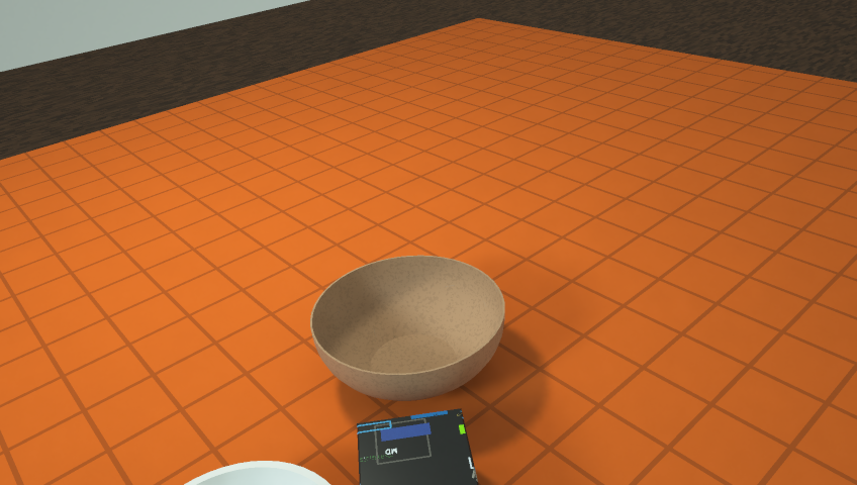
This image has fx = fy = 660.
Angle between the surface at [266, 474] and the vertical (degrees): 14 deg
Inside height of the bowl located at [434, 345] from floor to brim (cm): 4.5 centimetres
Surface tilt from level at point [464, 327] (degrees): 38 deg
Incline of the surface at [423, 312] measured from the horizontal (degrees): 38 deg
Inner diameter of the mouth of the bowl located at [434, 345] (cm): 11.9 centimetres
